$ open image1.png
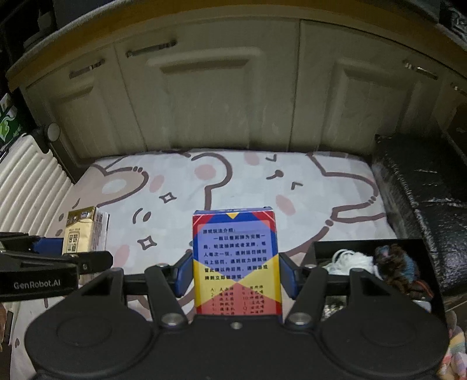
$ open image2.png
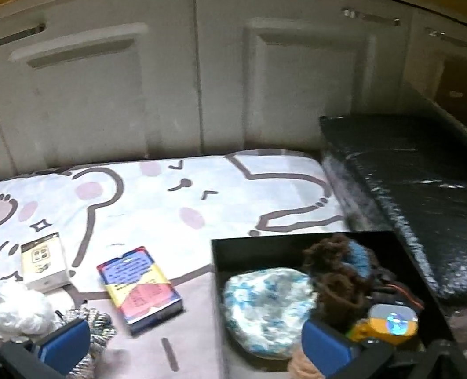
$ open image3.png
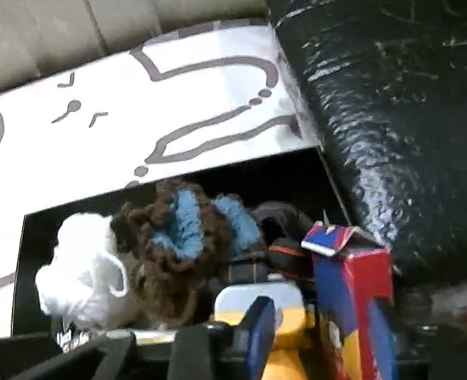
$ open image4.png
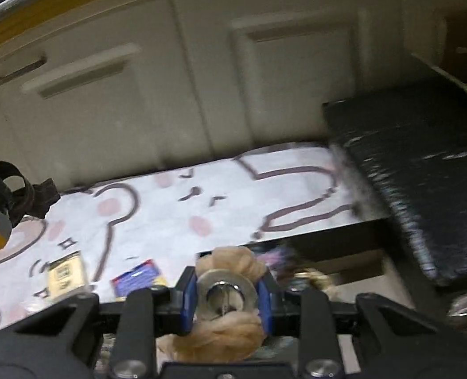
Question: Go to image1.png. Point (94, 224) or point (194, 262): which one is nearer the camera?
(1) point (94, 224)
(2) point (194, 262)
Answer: (2)

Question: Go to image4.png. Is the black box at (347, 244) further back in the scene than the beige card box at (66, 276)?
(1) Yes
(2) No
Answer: (2)

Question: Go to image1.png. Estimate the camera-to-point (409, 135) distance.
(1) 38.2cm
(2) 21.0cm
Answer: (1)

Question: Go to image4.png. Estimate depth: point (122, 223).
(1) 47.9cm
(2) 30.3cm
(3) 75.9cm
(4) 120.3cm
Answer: (1)

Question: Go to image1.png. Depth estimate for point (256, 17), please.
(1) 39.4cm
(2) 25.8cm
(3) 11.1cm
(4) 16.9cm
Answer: (2)

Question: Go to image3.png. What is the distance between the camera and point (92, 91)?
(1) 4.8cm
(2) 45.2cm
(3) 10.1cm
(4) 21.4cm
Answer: (2)

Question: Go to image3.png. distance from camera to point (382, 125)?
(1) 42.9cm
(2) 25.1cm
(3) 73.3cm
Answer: (2)

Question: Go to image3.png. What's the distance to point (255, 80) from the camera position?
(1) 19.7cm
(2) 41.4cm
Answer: (2)

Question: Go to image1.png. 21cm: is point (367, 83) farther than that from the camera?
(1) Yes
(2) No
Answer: (1)

